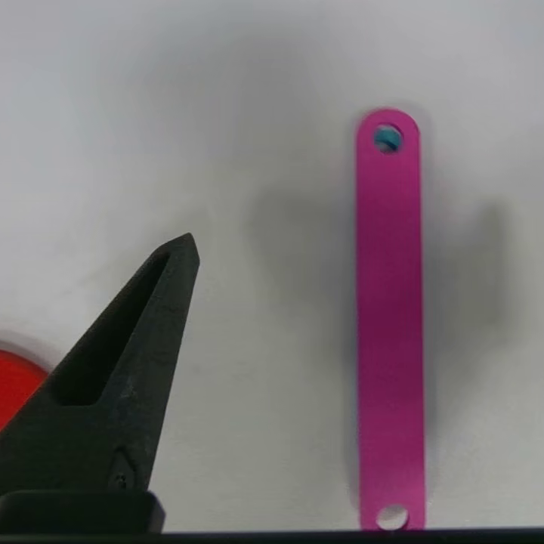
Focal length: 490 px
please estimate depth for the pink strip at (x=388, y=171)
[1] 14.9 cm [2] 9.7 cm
1
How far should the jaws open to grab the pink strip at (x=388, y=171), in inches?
0.8 in
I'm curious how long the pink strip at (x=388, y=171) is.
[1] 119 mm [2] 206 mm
1
